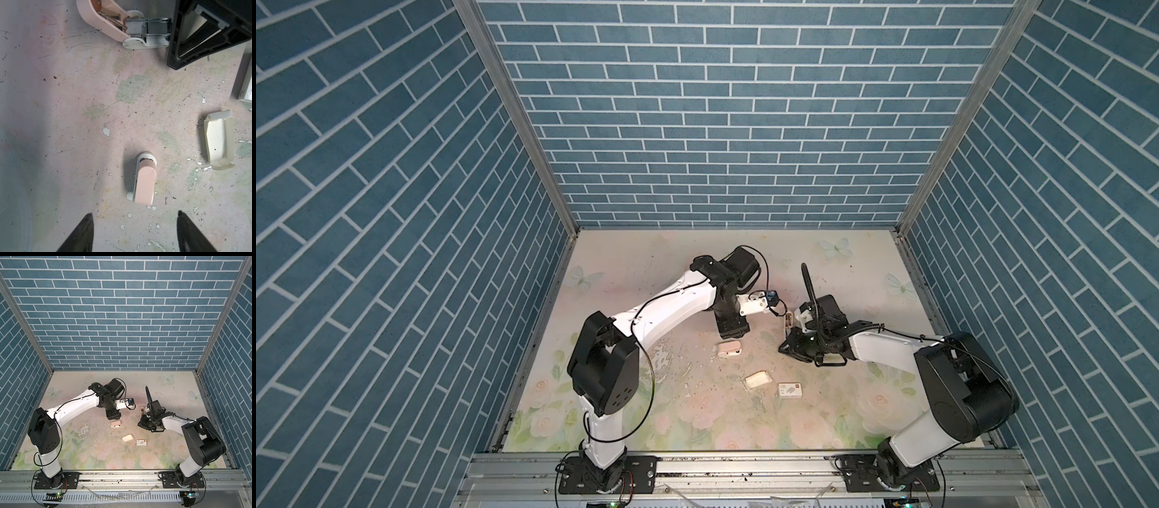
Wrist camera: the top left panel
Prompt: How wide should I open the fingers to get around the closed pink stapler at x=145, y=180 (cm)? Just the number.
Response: 2.7

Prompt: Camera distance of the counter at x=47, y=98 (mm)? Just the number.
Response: 196

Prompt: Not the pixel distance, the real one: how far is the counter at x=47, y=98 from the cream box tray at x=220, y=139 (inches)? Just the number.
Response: 9.4

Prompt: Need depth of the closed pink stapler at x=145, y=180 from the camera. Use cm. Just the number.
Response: 17.9

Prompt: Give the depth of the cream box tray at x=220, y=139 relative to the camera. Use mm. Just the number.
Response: 186

